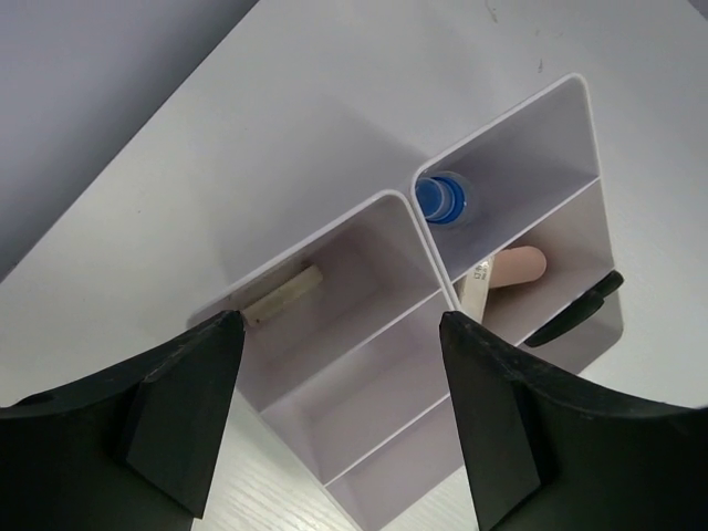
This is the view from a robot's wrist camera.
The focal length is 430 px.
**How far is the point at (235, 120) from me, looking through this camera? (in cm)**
28.5

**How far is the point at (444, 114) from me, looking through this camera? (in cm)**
31.1

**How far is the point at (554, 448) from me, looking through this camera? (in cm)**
6.5

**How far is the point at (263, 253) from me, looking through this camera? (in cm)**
28.5

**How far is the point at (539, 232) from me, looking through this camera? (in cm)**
25.7

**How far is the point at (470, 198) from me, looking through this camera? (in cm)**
22.6

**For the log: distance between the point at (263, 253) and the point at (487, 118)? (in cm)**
18.9

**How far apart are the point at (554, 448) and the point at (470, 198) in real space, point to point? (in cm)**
17.7

